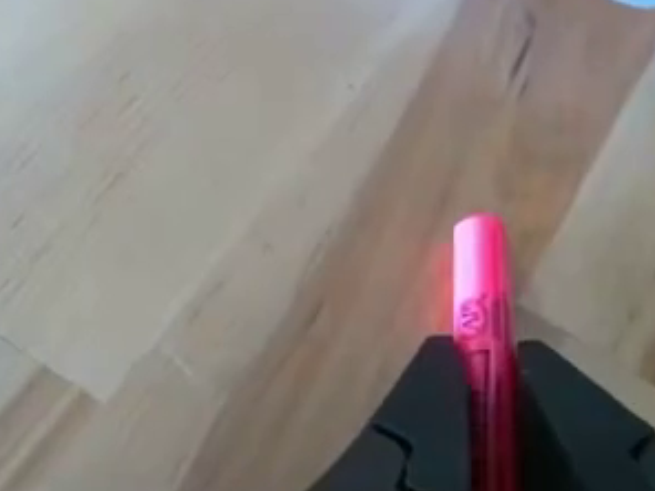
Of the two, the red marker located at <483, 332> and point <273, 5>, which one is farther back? point <273, 5>
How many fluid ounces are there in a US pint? There are 16 US fluid ounces in a US pint.
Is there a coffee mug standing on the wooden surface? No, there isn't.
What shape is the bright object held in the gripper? A long, thin cylinder
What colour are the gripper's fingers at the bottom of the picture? Black
